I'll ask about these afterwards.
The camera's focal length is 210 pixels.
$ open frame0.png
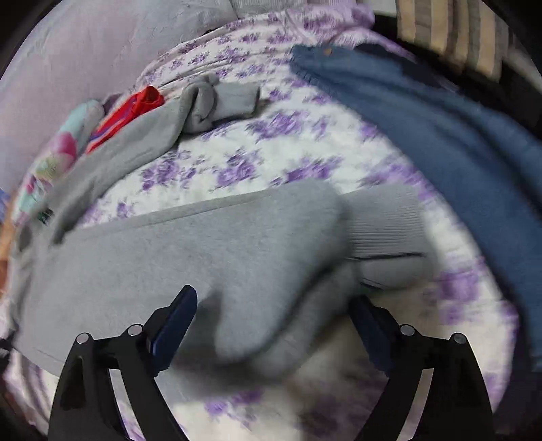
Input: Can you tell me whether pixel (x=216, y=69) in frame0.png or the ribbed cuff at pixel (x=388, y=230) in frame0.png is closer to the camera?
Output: The ribbed cuff at pixel (x=388, y=230) in frame0.png.
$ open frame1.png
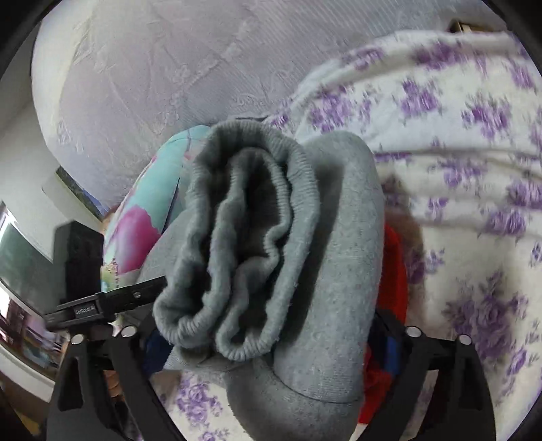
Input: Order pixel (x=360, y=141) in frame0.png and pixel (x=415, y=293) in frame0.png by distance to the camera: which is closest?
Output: Pixel (x=415, y=293) in frame0.png.
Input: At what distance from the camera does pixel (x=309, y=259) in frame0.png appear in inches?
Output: About 4.6 inches.
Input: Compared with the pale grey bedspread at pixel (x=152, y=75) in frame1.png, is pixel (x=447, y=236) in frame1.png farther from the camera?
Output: No.
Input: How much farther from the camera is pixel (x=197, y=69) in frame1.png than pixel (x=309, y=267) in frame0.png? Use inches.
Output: 6.6 inches.
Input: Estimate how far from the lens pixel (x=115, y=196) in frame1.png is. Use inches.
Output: About 29.8 inches.
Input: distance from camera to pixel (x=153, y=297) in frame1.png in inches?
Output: About 5.8 inches.
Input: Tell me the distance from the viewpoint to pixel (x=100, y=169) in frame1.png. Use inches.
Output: About 24.2 inches.
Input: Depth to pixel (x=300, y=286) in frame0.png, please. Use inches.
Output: About 4.5 inches.
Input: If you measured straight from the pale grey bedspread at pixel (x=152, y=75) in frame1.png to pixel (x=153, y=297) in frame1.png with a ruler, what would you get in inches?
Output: About 17.3 inches.
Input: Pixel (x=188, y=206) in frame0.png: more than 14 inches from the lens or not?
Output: No.
